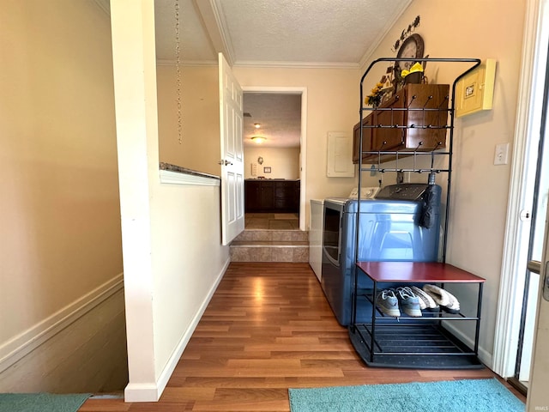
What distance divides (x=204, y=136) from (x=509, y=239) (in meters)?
3.25

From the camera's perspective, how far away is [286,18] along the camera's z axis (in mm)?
2279

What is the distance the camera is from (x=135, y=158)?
39.4 inches

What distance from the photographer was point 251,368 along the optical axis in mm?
1277

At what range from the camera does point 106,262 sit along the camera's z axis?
217cm

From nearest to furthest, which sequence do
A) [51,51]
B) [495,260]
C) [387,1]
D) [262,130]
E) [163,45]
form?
[495,260], [51,51], [387,1], [163,45], [262,130]

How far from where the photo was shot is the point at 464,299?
4.74ft

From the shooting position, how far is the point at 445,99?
60.6 inches

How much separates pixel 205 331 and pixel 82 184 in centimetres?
155

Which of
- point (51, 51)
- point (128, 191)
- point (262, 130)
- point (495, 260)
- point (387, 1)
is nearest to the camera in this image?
point (128, 191)

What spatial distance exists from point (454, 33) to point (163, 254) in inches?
90.9

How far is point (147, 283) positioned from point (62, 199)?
4.11ft

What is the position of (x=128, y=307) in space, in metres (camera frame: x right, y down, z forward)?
(-0.67, 0.47, 1.05)

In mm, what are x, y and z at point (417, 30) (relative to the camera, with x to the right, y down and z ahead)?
(1218, -1496, 1961)

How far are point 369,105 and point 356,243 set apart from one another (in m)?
1.47

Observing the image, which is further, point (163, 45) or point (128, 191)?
point (163, 45)

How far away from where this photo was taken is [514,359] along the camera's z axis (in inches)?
46.8

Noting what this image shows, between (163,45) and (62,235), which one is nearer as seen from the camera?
(62,235)

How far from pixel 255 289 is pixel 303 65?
2912 mm

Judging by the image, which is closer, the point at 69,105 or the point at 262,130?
the point at 69,105

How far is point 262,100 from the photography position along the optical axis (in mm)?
4215

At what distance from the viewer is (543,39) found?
104 cm

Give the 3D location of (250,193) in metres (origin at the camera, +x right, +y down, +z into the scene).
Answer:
(-0.66, -0.34, 6.20)
